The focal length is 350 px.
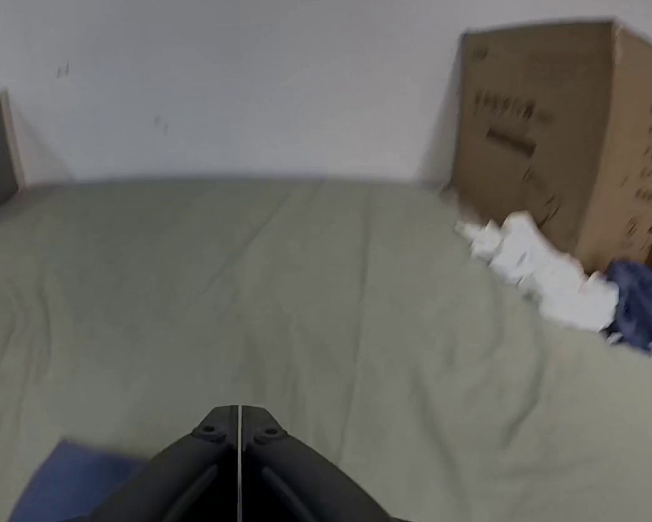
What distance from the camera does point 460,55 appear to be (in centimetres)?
95.1

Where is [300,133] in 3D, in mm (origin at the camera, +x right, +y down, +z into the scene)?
(-65, -383, 1031)

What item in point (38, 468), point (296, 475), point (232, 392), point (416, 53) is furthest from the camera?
point (416, 53)

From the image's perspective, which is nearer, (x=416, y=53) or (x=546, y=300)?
(x=546, y=300)

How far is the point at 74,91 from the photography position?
33.81 inches

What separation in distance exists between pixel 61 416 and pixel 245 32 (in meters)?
1.02

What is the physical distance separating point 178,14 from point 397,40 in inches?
25.39

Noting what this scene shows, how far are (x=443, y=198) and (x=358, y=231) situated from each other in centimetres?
40.6

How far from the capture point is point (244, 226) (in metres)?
0.70

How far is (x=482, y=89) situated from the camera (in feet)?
2.88

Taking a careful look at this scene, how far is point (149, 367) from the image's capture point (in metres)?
0.34

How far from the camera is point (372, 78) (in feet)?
3.18

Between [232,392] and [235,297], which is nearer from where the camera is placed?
[232,392]

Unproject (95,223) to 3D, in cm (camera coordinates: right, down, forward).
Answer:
(-50.8, -8.7, 67.0)

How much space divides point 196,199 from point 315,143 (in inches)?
16.48

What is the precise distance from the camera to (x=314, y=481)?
0.227 feet

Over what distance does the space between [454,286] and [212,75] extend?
86.3 cm

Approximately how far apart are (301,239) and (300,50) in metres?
0.62

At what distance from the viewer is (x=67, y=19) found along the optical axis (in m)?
0.74

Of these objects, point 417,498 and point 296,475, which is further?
point 417,498

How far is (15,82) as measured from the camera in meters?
0.79

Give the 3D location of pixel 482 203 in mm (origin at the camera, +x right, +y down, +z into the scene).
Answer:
(437, -154, 929)

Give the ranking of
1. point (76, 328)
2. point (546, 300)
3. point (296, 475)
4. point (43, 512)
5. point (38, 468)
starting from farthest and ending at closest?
point (546, 300) → point (76, 328) → point (38, 468) → point (43, 512) → point (296, 475)
